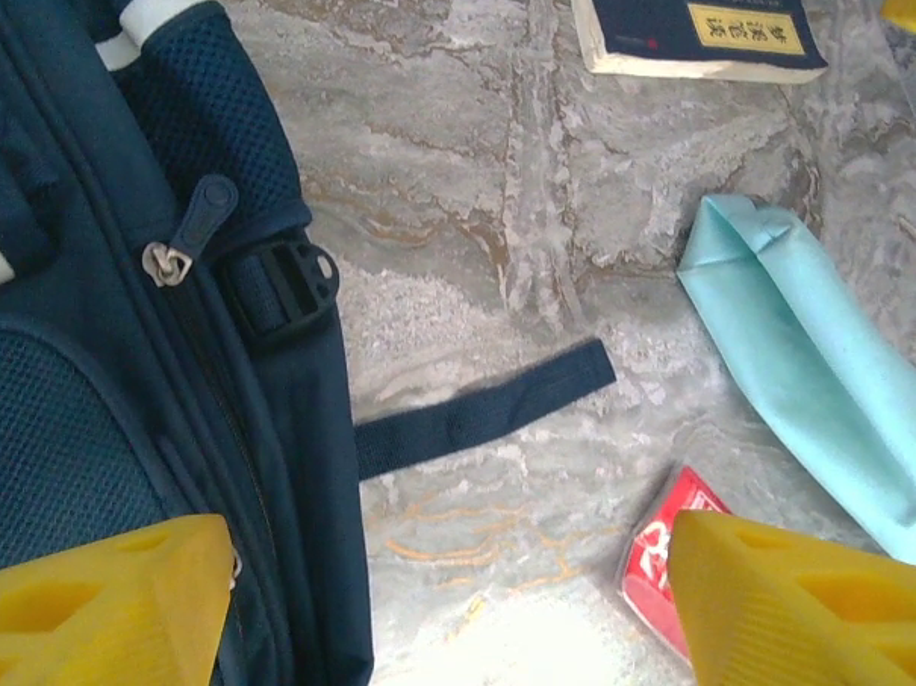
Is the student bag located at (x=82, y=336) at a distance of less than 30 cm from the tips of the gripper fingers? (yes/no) Yes
